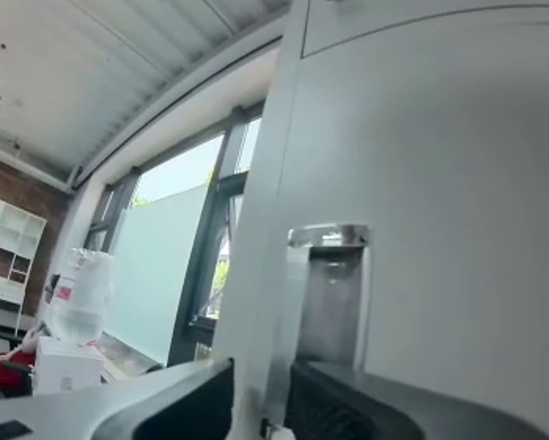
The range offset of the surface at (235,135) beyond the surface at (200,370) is 148.2 cm.
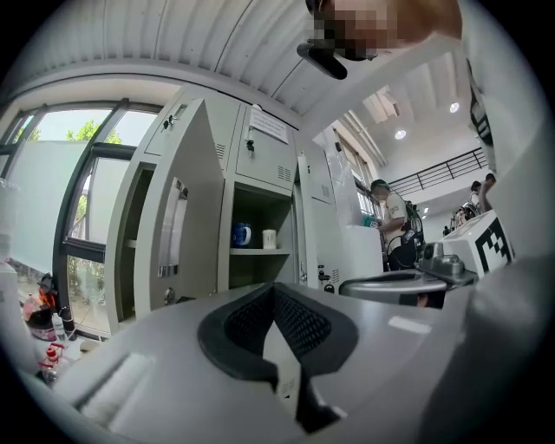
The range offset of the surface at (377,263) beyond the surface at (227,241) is 41.8 cm.
